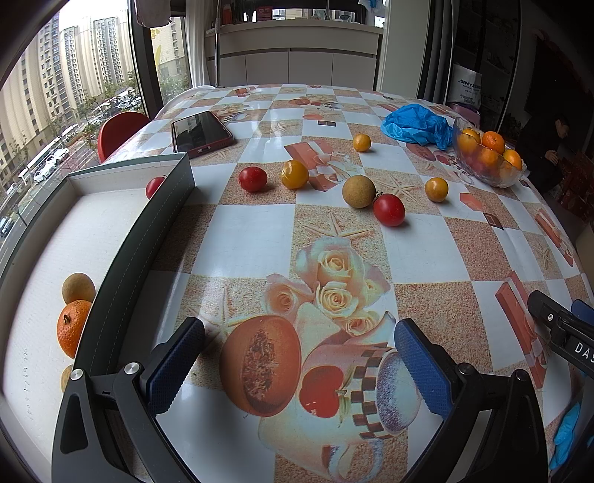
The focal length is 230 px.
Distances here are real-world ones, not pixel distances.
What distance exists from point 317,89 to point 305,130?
11.59 inches

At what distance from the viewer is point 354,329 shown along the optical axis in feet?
0.37

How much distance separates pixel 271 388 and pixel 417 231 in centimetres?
14.3

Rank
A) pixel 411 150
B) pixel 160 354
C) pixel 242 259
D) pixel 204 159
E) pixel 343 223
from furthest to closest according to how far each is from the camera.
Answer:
pixel 411 150
pixel 204 159
pixel 343 223
pixel 242 259
pixel 160 354

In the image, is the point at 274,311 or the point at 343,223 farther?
the point at 343,223

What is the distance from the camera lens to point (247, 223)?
158mm

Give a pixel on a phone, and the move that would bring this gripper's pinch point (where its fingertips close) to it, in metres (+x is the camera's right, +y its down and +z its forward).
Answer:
[201,132], offset (-0.130, -0.195, 0.122)

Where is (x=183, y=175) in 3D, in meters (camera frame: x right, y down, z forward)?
(-0.094, -0.064, 0.162)

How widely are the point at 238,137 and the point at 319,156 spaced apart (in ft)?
0.37

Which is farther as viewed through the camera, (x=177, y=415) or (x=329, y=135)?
(x=329, y=135)

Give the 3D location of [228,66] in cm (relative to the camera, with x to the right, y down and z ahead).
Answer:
(-47.2, -123.6, 108.1)

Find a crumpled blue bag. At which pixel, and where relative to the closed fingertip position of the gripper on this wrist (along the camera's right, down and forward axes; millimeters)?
[415, 126], offset (159, -209, 118)

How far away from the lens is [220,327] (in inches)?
4.40

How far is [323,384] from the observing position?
3.75 inches

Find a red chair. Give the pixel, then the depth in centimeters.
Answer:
[120,128], 59.1 centimeters

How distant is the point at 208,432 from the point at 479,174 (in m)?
0.35

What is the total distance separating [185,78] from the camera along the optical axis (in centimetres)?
114.4

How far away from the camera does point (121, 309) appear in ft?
0.33

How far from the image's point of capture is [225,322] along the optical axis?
114 mm

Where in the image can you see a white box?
[111,186]

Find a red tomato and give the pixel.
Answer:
(154, 186)

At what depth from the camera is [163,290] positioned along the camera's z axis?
0.12 m

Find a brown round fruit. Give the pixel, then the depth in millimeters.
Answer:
(358,191), 154 millimeters
